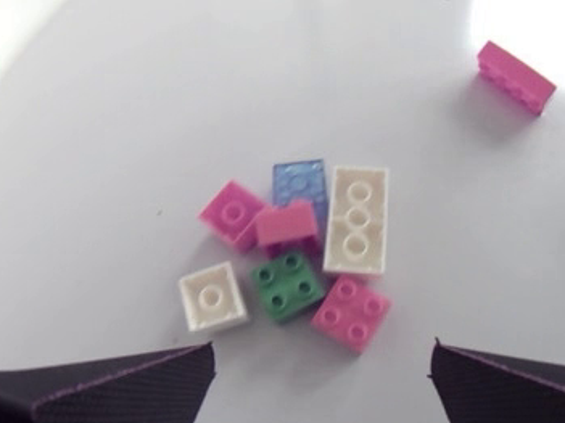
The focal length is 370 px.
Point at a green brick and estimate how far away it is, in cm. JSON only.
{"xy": [288, 285], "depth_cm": 19.2}
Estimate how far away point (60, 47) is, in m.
0.341
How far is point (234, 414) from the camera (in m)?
0.192
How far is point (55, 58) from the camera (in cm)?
33.2
